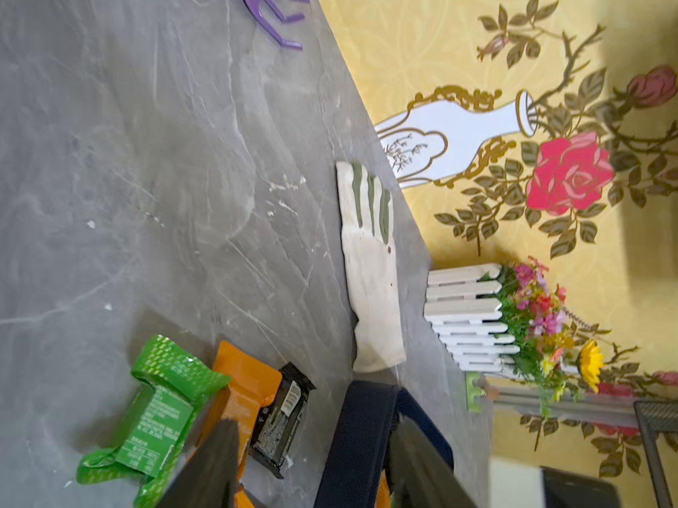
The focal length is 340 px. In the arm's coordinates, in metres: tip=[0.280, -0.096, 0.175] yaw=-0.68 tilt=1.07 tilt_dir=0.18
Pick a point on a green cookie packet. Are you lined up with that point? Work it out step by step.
Green cookie packet: at (177, 379)
Spot straight below the gripper: (90, 389)
Gap right in the image ≈ 0.045 m
Gap up in the image ≈ 0.003 m
Image right, in the arm's axes = (cos(yaw), sin(yaw)) = (cos(-0.68), sin(-0.68)) = (0.778, -0.629)
Image up, in the arm's axes = (-sin(yaw), cos(yaw)) = (0.629, 0.778)
Move = gap right × image right + gap up × image up = 0.045 × (0.778, -0.629) + 0.003 × (0.629, 0.778) = (0.037, -0.026) m
Target = tip + move = (0.280, -0.096) + (0.037, -0.026) = (0.317, -0.122) m
Length of the move = √(0.037² + (-0.026)²) = 0.045 m
Lined up (within 0.02 m)? 0.045 ≥ 0.02, so no
